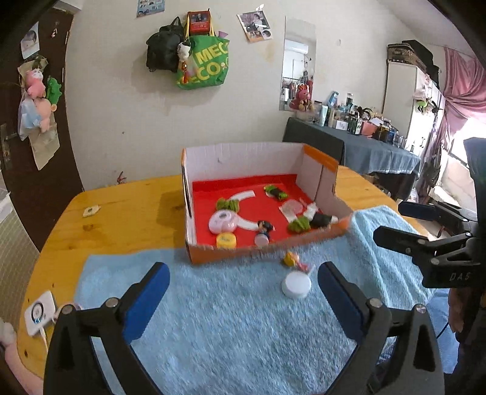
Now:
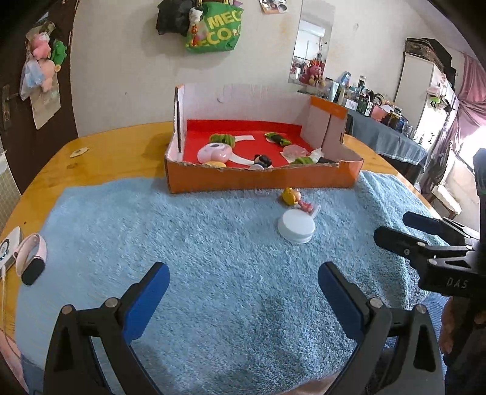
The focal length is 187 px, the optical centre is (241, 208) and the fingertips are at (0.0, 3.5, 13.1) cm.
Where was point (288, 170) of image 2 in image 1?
[287, 237]
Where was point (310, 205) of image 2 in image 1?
[307, 266]
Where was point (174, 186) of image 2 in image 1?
[195, 260]
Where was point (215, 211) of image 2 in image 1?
[232, 280]
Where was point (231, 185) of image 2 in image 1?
[241, 255]
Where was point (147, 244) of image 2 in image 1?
[183, 312]
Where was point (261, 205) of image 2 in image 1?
[267, 270]
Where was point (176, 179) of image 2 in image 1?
[197, 257]
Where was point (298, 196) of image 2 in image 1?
[297, 259]
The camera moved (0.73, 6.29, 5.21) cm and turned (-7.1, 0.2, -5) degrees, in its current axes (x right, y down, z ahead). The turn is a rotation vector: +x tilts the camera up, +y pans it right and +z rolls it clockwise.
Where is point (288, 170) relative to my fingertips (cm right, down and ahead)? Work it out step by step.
Same point in image 1: (287, 237)
Lens distortion: too large to triangulate
Estimated depth ≈ 22.2 cm
Right of the camera ≈ 5.7 cm
Down from the camera ≈ -4.8 cm
Offset = (right, down, depth) - fingertips = (5.7, -4.8, 22.2) - (0.0, 3.5, 13.1) = (5.7, -8.3, 9.1) cm
Is that point where the fingertips would close? no
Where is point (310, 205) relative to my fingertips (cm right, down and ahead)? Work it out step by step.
Same point in image 1: (307, 266)
Lens distortion: too large to triangulate
Estimated depth ≈ 20.8 cm
Right of the camera ≈ 8.0 cm
Down from the camera ≈ -0.4 cm
Offset = (right, down, depth) - fingertips = (8.0, -0.4, 20.8) - (0.0, 3.5, 13.1) = (8.0, -3.9, 7.7) cm
Is that point where the fingertips would close? no
